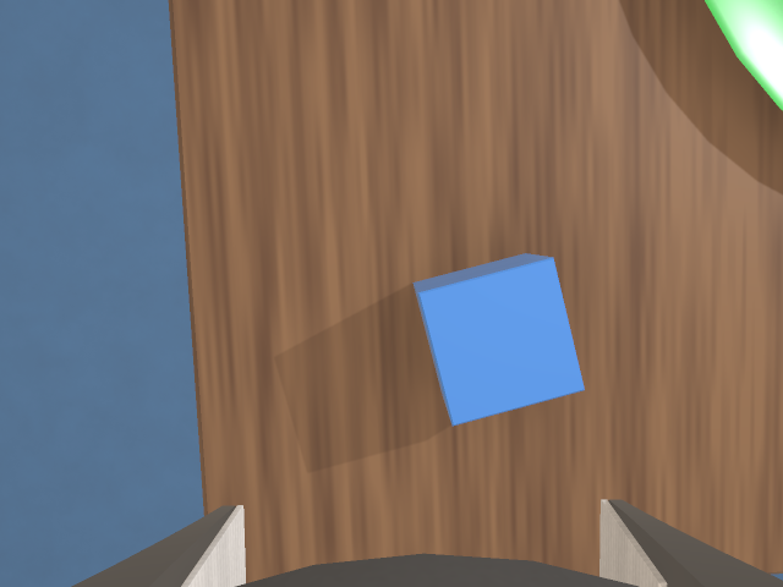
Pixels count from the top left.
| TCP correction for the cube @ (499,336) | 0.023m right, 0.033m up |
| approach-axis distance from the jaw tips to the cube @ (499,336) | 0.063m |
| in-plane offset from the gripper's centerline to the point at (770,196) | 0.126m right, 0.077m up |
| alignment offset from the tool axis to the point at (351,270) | 0.025m left, 0.051m up |
